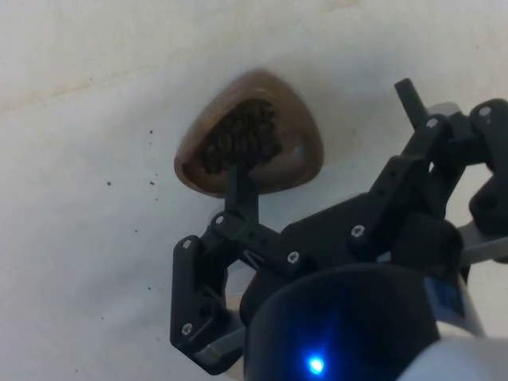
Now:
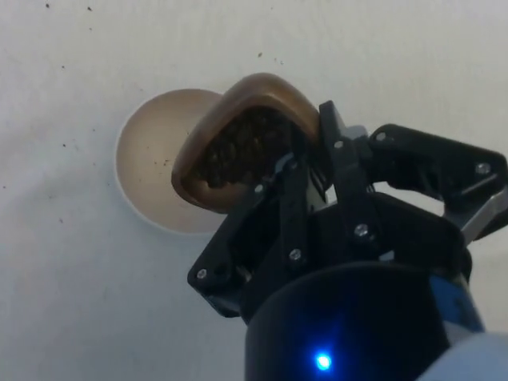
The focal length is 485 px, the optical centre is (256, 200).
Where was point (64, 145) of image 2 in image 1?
[149, 287]
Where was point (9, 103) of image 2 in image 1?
[91, 259]
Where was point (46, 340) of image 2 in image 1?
out of view
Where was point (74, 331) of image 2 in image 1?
out of view
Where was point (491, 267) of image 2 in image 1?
out of view
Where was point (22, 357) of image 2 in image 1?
out of view
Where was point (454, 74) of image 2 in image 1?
out of view
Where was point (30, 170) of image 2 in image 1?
[123, 305]
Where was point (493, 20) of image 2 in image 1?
out of view
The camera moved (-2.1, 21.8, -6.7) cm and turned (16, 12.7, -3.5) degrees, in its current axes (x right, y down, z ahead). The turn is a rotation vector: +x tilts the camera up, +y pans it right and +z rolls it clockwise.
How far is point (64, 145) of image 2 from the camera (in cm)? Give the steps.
In image 1: (149, 287)
Lens distortion: small
Corrected for the turn = (149, 287) rotated by (-16, -12.7, 3.5) degrees = (-1, 441)
Parallax in y = 441 − 145 = 296 px
Pixels from centre = 441 − 200 = 241 px
Depth = (focal length × move down − pixels from centre × move ahead) ÷ parallax = (485 × 21.8 − 241 × (-6.7)) ÷ 296 = (10573 − (-1614.7)) ÷ 296 = 12187.7 ÷ 296 = 41.2 cm
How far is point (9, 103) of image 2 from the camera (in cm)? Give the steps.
In image 1: (91, 259)
Lens distortion: small
Corrected for the turn = (91, 259) rotated by (-16, -12.7, 3.5) degrees = (-70, 405)
Parallax in y = 405 − 103 = 302 px
Pixels from centre = 405 − 200 = 205 px
Depth = (focal length × move down − pixels from centre × move ahead) ÷ parallax = (485 × 21.8 − 205 × (-6.7)) ÷ 302 = (10573 − (-1373.5)) ÷ 302 = 11946.5 ÷ 302 = 39.6 cm
